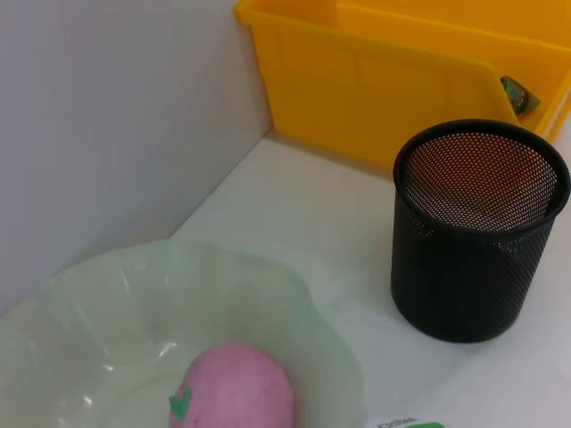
Ranking the spot at pixel 80,147 and the spot at pixel 260,247 by depth, the farther comes out as the spot at pixel 260,247.
The photo places the spot at pixel 210,39 at a depth of 0.38 m.
The distance separating the spot at pixel 80,147 and the spot at pixel 260,247 is roughly 0.14 m.
The actual distance between the spot at pixel 546,63 and the spot at pixel 376,283 is close to 0.22 m.
